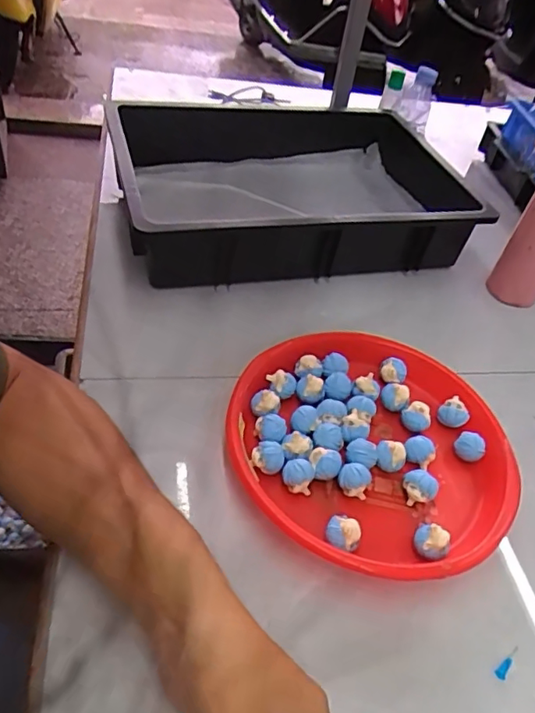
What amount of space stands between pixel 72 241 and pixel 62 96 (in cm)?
104.6

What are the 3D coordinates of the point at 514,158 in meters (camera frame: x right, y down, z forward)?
(0.419, -0.336, 0.906)

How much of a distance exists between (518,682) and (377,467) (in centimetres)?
18.4

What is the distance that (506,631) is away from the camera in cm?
39.6

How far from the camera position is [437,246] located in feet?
2.195

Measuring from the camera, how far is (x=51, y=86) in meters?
2.390

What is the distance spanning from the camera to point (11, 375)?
1.325 ft

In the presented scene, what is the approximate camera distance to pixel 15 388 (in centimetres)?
40.0

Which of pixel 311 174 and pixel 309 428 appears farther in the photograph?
pixel 311 174

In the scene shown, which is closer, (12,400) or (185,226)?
(12,400)

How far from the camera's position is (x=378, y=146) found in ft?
2.713

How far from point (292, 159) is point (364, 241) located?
29.0 centimetres

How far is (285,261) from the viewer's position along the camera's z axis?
24.46 inches

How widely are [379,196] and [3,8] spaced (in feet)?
7.033

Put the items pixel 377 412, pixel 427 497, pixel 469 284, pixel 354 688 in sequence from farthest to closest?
pixel 469 284, pixel 377 412, pixel 427 497, pixel 354 688

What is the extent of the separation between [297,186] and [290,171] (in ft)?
0.084

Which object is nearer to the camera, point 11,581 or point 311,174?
point 311,174

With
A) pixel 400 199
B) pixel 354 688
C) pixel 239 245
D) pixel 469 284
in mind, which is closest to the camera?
pixel 354 688

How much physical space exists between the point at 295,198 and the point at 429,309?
0.299 meters

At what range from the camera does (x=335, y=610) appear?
399 millimetres

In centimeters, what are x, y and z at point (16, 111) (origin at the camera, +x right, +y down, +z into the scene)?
(-109.8, -107.8, 238.0)

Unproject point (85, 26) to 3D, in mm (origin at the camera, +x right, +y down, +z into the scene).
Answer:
(-801, -1455, 2391)

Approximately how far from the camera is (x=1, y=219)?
1806 millimetres
